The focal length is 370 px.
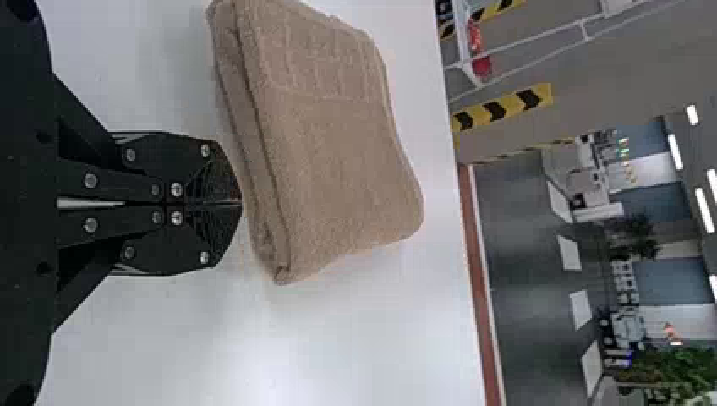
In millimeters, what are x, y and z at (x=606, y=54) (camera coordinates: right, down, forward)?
(1193, -722, 1791)

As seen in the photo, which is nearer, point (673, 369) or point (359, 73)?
point (359, 73)

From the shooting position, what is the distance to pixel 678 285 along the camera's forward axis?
1060.7cm

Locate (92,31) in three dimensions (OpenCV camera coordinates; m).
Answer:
(-0.153, -0.096, 0.204)

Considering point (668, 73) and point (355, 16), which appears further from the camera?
point (668, 73)

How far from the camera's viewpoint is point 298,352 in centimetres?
26.7

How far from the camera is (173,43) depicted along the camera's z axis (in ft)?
0.792

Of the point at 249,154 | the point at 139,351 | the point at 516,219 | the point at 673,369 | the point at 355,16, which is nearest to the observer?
the point at 139,351

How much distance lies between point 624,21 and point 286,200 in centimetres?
210.8

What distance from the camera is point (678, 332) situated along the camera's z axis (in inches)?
407.78

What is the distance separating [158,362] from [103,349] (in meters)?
0.028

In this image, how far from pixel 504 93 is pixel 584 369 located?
5.073 metres

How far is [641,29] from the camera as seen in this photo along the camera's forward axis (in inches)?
67.48

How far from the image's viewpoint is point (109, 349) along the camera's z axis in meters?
0.179

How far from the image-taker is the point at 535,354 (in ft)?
11.812

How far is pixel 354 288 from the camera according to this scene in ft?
1.072

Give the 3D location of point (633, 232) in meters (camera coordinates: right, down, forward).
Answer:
(8.416, 0.973, 11.370)

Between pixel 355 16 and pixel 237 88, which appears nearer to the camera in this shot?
pixel 237 88

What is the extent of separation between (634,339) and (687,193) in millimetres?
5338

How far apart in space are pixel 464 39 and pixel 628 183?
12246mm

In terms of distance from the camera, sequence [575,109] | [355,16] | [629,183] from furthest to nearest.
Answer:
[629,183] > [575,109] > [355,16]

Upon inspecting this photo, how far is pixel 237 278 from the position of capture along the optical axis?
0.244 meters

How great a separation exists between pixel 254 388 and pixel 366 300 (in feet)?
0.418
